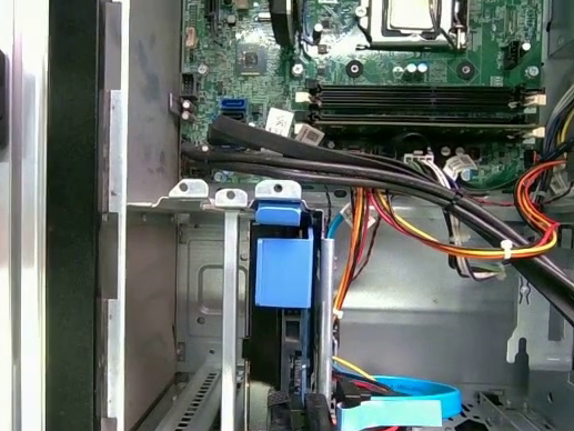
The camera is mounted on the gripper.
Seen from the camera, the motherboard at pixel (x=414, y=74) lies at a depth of 30.4 cm.
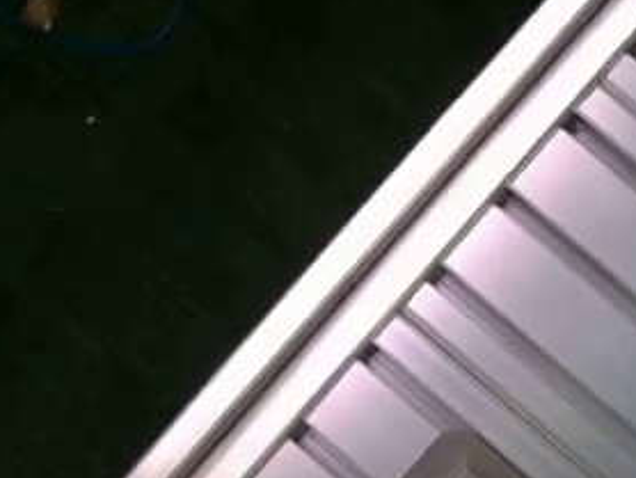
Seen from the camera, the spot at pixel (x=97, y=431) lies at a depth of 117.6 cm.
